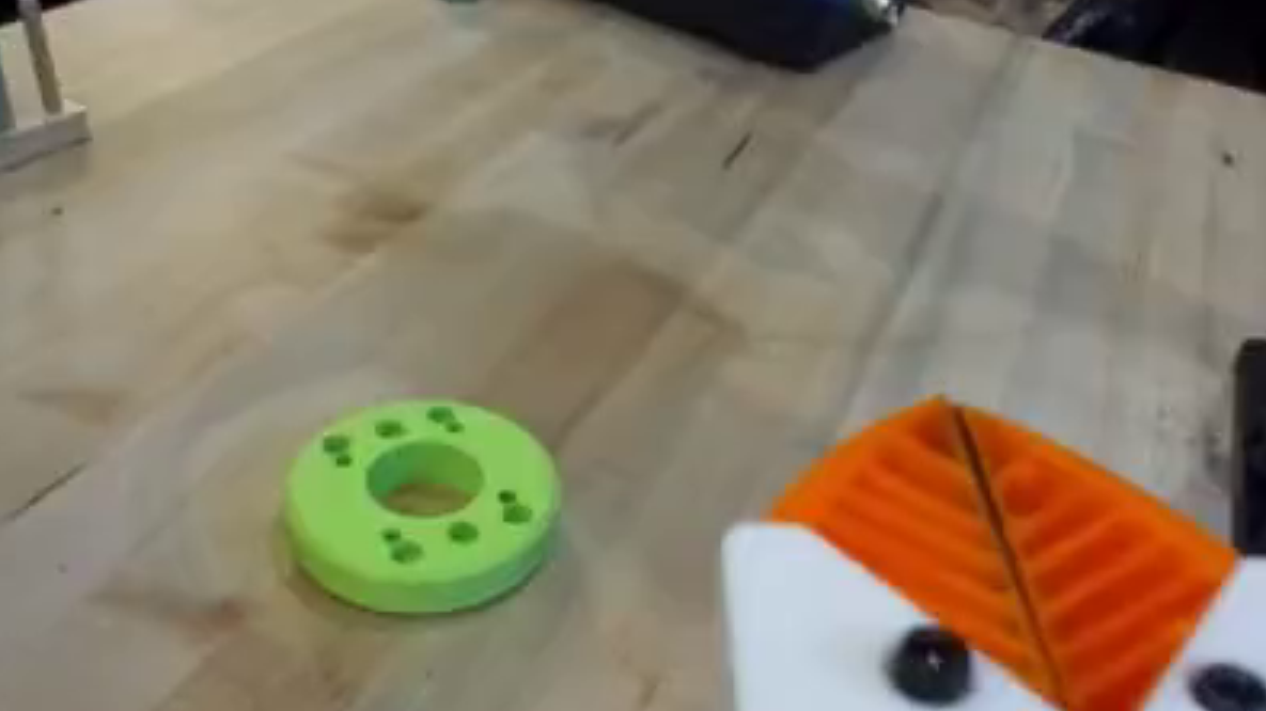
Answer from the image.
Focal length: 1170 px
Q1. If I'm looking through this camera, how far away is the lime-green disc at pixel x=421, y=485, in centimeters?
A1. It's about 40.7cm away.

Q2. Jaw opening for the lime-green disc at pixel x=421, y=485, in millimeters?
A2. Around 86mm, I'd say.

